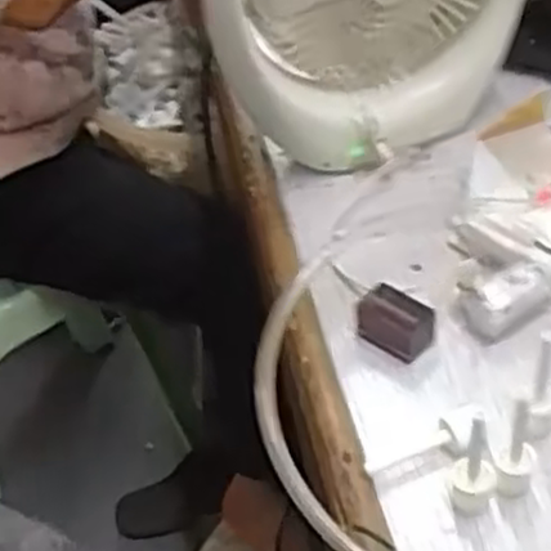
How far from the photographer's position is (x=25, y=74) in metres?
0.913

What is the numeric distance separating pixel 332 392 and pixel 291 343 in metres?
0.039

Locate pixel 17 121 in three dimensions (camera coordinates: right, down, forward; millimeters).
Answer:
(-228, -137, 891)

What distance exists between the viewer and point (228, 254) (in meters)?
0.924

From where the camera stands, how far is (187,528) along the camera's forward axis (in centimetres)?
124.0

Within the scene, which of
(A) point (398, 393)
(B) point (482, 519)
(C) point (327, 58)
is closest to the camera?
(B) point (482, 519)

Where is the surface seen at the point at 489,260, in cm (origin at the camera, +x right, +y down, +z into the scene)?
(12.4, -0.9, 53.9)

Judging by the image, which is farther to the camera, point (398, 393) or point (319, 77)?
point (319, 77)

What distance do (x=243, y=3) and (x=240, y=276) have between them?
40.5cm

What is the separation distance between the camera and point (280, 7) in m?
0.540

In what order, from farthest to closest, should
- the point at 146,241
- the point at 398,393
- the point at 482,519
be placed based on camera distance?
the point at 146,241
the point at 398,393
the point at 482,519

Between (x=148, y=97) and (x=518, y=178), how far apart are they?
0.574 m

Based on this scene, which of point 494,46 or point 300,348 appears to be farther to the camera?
point 494,46

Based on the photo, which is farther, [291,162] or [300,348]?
[291,162]

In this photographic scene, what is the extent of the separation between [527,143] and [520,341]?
12.0 cm

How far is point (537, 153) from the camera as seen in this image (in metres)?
0.540

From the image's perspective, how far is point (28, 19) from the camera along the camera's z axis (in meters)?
0.749

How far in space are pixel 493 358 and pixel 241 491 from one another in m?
0.657

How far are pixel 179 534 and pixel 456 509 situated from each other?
870 mm

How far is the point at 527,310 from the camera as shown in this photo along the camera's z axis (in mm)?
498

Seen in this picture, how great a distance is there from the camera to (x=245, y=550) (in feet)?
3.629

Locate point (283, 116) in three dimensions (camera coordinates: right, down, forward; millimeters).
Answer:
(6, -96, 584)

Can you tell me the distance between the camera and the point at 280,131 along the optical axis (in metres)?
0.599
